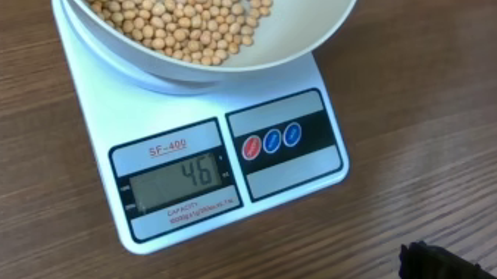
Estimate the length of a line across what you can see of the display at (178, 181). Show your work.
Physical span ≈ 5.0 cm
Opposite edges: (135, 196), (217, 168)
Span in the image = √((217 − 135)² + (196 − 168)²) = 87 px
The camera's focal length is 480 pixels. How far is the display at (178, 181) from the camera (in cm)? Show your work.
Distance from the camera = focal length × physical span ÷ span in the image = 480 × 5.0 ÷ 87 = 27.6 cm
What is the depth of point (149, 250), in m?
0.263
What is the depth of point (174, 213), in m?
0.269
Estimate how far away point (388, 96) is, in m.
0.343
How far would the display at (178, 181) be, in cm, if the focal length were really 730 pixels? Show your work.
Distance from the camera = focal length × physical span ÷ span in the image = 730 × 5.0 ÷ 87 = 42.0 cm
